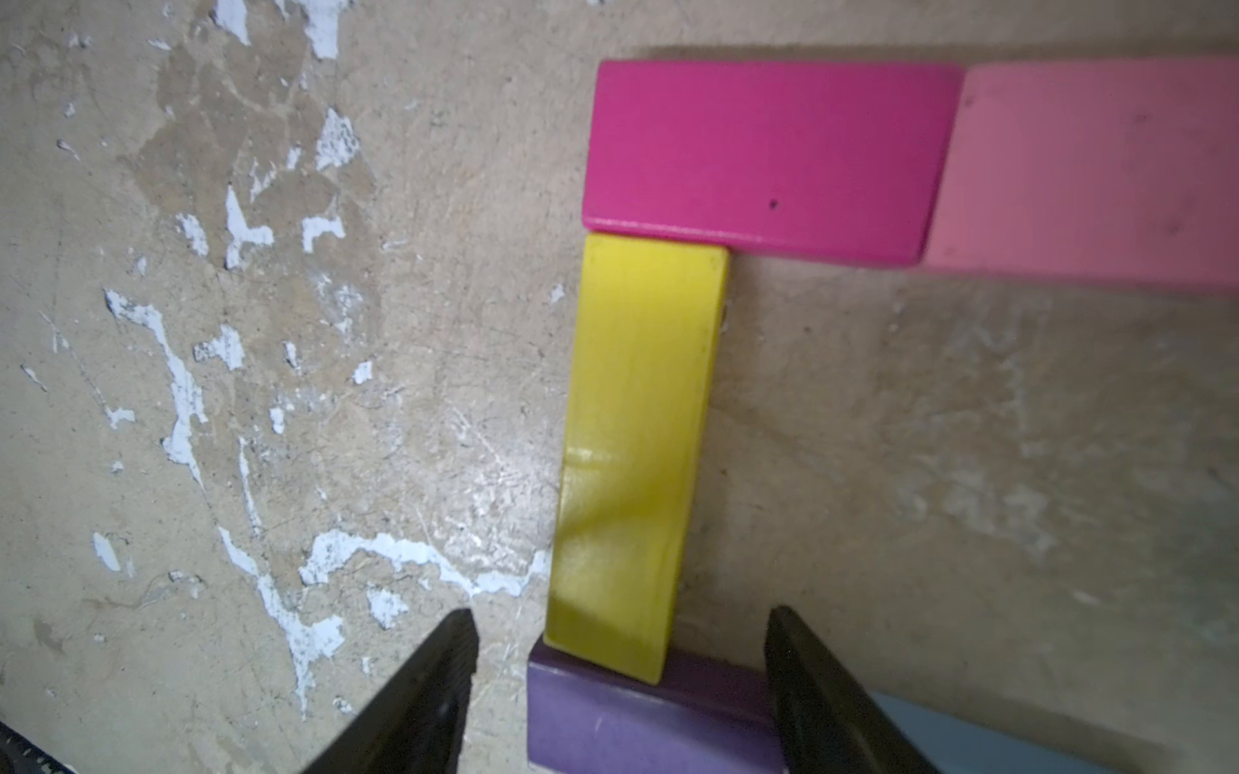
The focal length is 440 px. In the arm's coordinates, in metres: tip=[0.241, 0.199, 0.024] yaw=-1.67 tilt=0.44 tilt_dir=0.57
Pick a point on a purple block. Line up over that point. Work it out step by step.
Purple block: at (644, 716)
Going straight down, the gripper lands at: (622, 626)
Offset right in the image ≈ 0.005 m
Offset up in the image ≈ -0.020 m
Image right, in the arm's axes = (cos(yaw), sin(yaw)) = (cos(-1.67), sin(-1.67)) = (-0.099, -0.995)
Image up, in the arm's axes = (-sin(yaw), cos(yaw)) = (0.995, -0.099)
Move = offset right * image right + offset up * image up = 0.005 * (-0.099, -0.995) + (-0.020) * (0.995, -0.099) = (-0.020, -0.003) m
Goal = tip + move = (0.241, 0.199) + (-0.020, -0.003) = (0.221, 0.196) m
Distance to move = sqrt((-0.020)^2 + (-0.003)^2) = 0.02022 m
Lined up to begin with (within 0.02 m)? 0.02022 >= 0.02, so no
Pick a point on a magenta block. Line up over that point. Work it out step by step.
Magenta block: at (763, 155)
Going straight down, the gripper lands at: (622, 626)
Offset right in the image ≈ 0.026 m
Offset up in the image ≈ 0.089 m
Image right, in the arm's axes = (cos(yaw), sin(yaw)) = (cos(-1.67), sin(-1.67)) = (-0.099, -0.995)
Image up, in the arm's axes = (-sin(yaw), cos(yaw)) = (0.995, -0.099)
Move = offset right * image right + offset up * image up = 0.026 * (-0.099, -0.995) + 0.089 * (0.995, -0.099) = (0.086, -0.035) m
Goal = tip + move = (0.241, 0.199) + (0.086, -0.035) = (0.327, 0.164) m
Distance to move = sqrt(0.086^2 + (-0.035)^2) = 0.093 m
Lined up to begin with (within 0.02 m)? 0.093 >= 0.02, so no
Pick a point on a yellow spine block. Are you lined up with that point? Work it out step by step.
Yellow spine block: at (635, 455)
Going straight down, the gripper lands at: (622, 626)
Offset right in the image ≈ 0.003 m
Offset up in the image ≈ 0.038 m
Image right, in the arm's axes = (cos(yaw), sin(yaw)) = (cos(-1.67), sin(-1.67)) = (-0.099, -0.995)
Image up, in the arm's axes = (-sin(yaw), cos(yaw)) = (0.995, -0.099)
Move = offset right * image right + offset up * image up = 0.003 * (-0.099, -0.995) + 0.038 * (0.995, -0.099) = (0.038, -0.007) m
Goal = tip + move = (0.241, 0.199) + (0.038, -0.007) = (0.279, 0.192) m
Distance to move = sqrt(0.038^2 + (-0.007)^2) = 0.039 m
Lined up (within 0.02 m)? 0.039 >= 0.02, so no
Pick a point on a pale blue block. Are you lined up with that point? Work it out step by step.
Pale blue block: at (973, 736)
Going straight down, the gripper lands at: (622, 626)
Offset right in the image ≈ 0.073 m
Offset up in the image ≈ -0.017 m
Image right, in the arm's axes = (cos(yaw), sin(yaw)) = (cos(-1.67), sin(-1.67)) = (-0.099, -0.995)
Image up, in the arm's axes = (-sin(yaw), cos(yaw)) = (0.995, -0.099)
Move = offset right * image right + offset up * image up = 0.073 * (-0.099, -0.995) + (-0.017) * (0.995, -0.099) = (-0.024, -0.071) m
Goal = tip + move = (0.241, 0.199) + (-0.024, -0.071) = (0.217, 0.128) m
Distance to move = sqrt((-0.024)^2 + (-0.071)^2) = 0.075 m
Lined up (within 0.02 m)? 0.075 >= 0.02, so no
